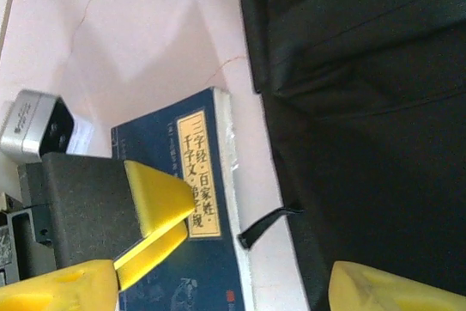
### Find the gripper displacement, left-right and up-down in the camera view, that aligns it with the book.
left 2.2 cm; down 13.5 cm

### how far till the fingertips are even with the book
10.5 cm

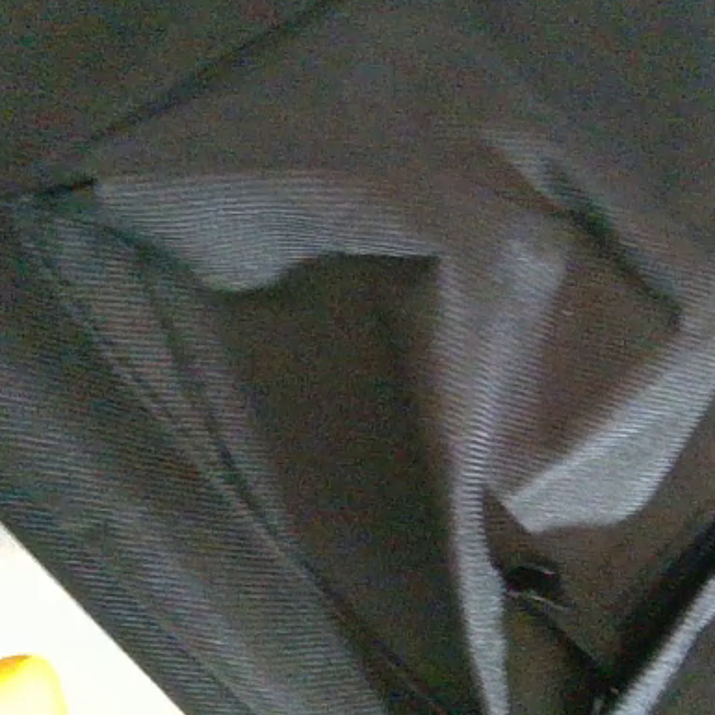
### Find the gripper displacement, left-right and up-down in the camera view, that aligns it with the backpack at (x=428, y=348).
right 0.4 cm; up 2.9 cm

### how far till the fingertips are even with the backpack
4.6 cm

